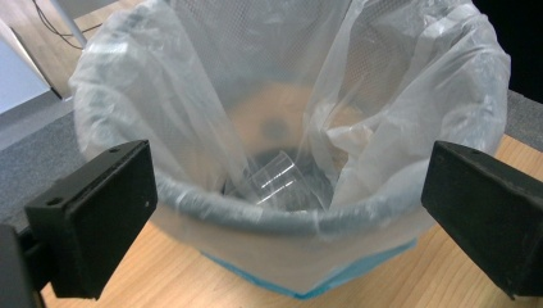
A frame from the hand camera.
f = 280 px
What's the 3D distance pixel x=299, y=179 to pixel x=137, y=117, in cm? Reply in plain English.
Roughly 26.3 centimeters in a straight line.
depth of pixel x=383, y=63
Measure in cm. Reply in plain English.
24.4 centimeters, roughly.
What depth would a depth sensor at the camera report for pixel x=372, y=94, in cm? Reply in plain English.
Roughly 27.0 centimeters.
Checking: how far is pixel x=492, y=32 from my camera right now, in cm? Reply in plain English.
Maybe 16.1 centimeters.
Range to pixel x=137, y=117, in cm? Reply in plain English.
I'd estimate 16.1 centimeters.
Estimate the distance that separates pixel x=243, y=164 and pixel x=372, y=94. Measure in cm. Reply in plain English.
18.2 centimeters
Let me know the depth of pixel x=272, y=112. Measure in cm. Reply in plain English.
The depth is 35.2 centimeters.
